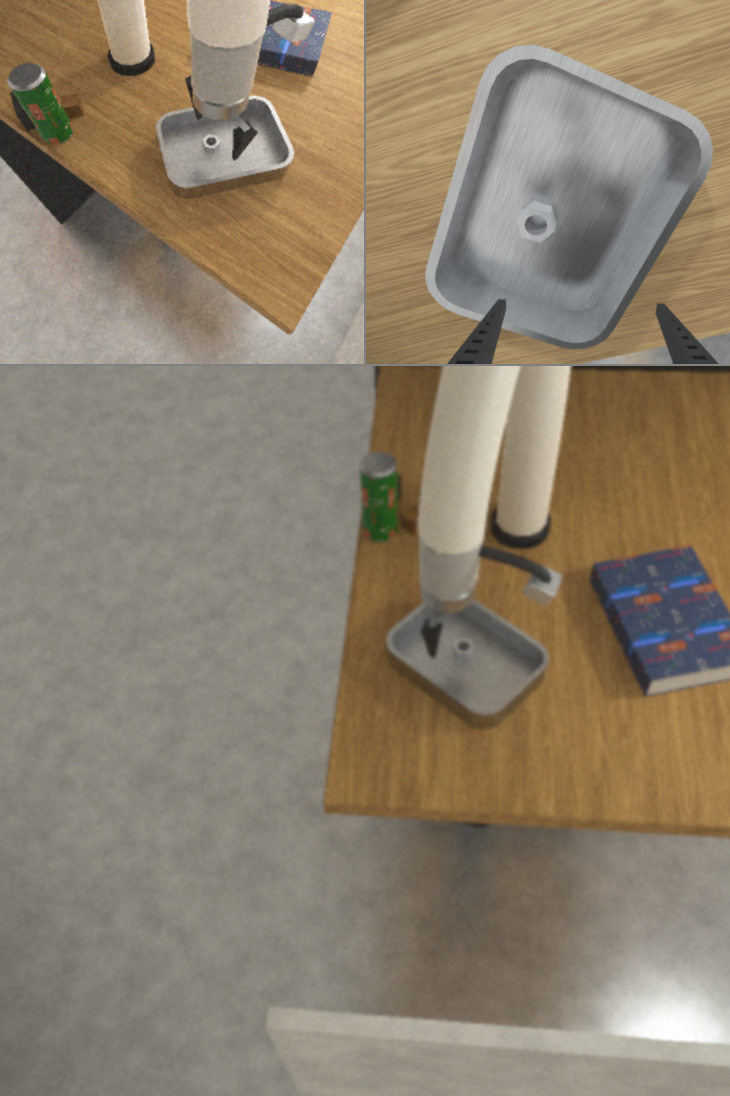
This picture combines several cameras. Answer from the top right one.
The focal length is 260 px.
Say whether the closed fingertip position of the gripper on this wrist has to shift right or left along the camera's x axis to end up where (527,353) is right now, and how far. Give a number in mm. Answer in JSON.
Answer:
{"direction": "left", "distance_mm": 37}

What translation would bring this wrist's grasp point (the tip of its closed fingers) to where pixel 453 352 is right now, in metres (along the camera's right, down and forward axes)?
(-0.110, 0.100, 0.122)

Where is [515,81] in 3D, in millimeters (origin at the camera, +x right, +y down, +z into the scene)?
(-21, -68, 174)

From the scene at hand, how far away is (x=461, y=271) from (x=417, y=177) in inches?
3.37

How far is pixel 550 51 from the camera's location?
137 mm

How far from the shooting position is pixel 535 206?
19.0 cm

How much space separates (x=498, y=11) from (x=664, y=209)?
0.557 ft

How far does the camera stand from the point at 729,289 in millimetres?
212

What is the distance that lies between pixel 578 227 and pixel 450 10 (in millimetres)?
173

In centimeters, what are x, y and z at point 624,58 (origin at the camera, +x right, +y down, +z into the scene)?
(5.1, -8.2, 16.6)

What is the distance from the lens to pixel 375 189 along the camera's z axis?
212 millimetres

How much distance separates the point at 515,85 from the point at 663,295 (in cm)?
21.3

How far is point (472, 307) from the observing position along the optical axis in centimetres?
20.0

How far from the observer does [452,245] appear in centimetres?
20.8

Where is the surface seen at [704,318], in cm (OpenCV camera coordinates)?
(14.5, 12.6, 22.4)

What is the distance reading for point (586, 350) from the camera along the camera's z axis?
246 mm

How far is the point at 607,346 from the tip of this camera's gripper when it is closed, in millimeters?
145

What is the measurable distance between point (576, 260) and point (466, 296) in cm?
9.1

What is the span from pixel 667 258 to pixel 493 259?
0.147 metres

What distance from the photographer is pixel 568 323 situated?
21.5 centimetres

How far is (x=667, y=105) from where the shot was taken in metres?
0.140
